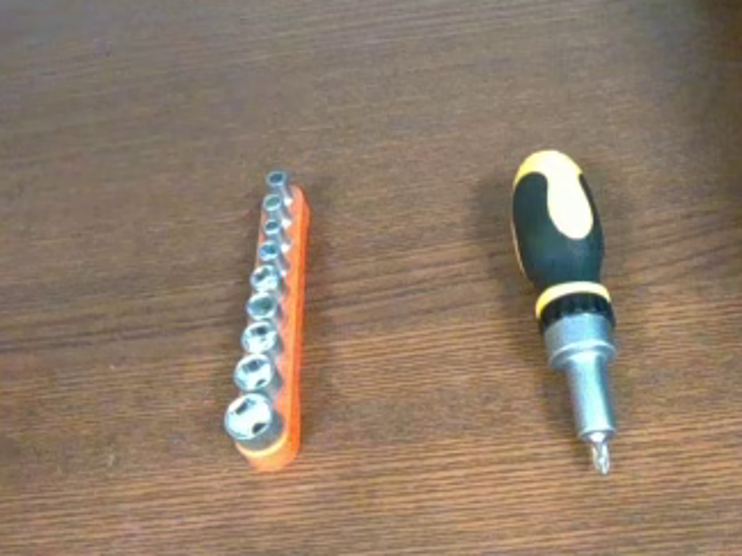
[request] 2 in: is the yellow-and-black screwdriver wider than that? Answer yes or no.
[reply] no
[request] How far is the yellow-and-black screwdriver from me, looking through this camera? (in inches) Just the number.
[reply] 9.8
